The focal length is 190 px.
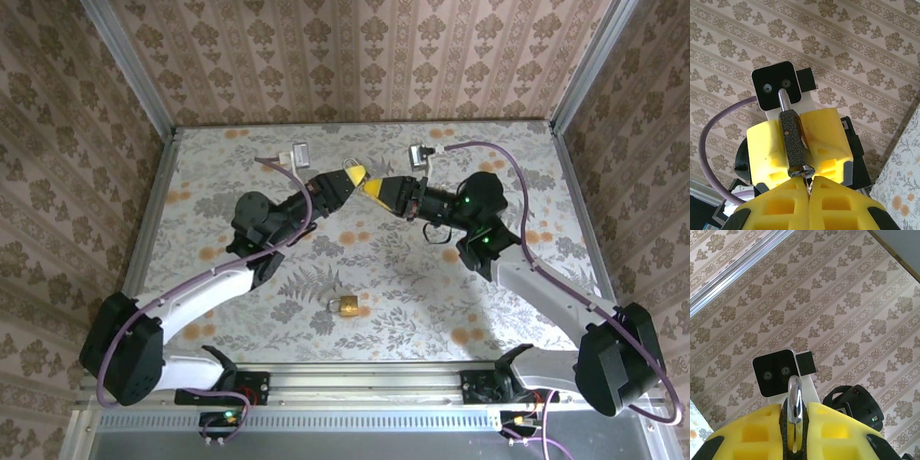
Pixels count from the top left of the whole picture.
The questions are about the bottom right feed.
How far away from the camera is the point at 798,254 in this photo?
75.4 cm

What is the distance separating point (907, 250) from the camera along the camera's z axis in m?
2.054

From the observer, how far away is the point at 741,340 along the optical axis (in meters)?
0.718

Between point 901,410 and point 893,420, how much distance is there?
0.046m

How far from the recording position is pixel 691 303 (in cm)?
70.2

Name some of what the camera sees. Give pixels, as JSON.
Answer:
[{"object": "thin silver key", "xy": [795, 395]}]

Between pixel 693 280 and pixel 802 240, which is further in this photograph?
pixel 802 240

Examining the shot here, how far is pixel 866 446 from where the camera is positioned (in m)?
0.059

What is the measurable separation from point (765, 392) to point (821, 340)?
0.554 meters

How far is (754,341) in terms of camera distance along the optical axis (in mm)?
718

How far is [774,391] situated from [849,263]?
0.711 metres

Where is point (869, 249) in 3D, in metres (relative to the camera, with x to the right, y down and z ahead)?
(0.258, -0.380, 0.757)

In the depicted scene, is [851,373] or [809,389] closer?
[809,389]

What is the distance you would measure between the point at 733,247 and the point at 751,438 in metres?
0.741

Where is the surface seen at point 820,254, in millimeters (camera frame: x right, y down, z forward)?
(62, -366, 755)

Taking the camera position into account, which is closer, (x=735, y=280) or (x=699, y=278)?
(x=699, y=278)

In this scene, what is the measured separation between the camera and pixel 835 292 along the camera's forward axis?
74.0 cm

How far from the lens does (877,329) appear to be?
726 mm
